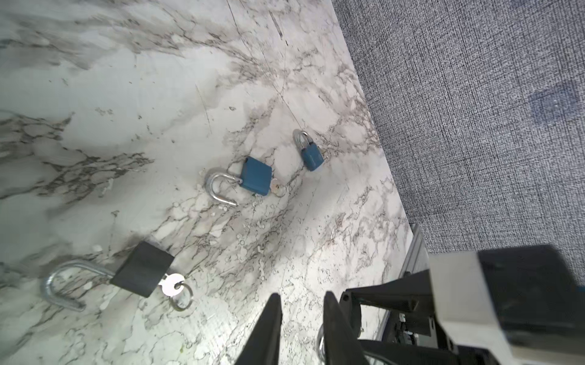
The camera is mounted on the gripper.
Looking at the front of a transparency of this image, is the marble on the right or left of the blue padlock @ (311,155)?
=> Left.
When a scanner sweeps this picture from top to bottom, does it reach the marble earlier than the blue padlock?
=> Yes.
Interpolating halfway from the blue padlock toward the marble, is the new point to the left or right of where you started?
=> Left.
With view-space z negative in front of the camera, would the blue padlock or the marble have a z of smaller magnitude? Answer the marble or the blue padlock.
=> The marble.
